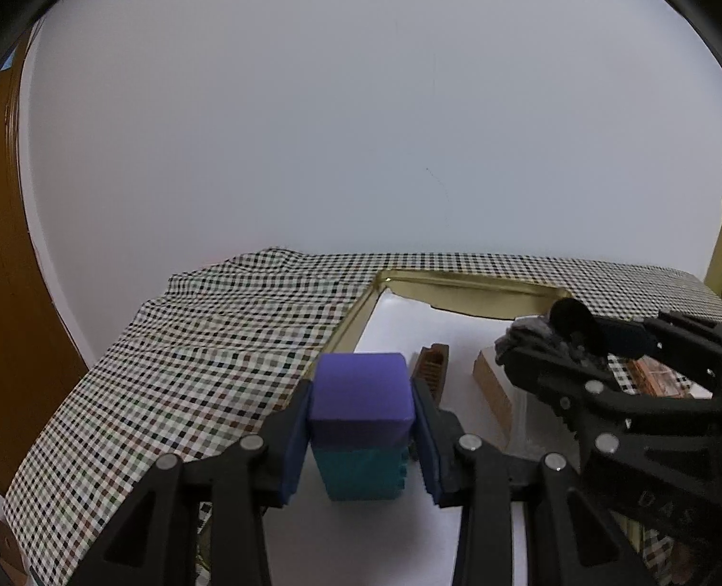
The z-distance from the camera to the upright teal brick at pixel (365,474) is 11.4 centimetres.
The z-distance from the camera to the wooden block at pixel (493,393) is 16.8 centimetres.
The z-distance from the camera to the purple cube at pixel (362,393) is 10.5 centimetres.
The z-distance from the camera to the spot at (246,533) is 4.3 centimetres.
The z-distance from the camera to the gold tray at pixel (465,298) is 26.3 centimetres.
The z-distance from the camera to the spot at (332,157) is 39.9 centimetres.
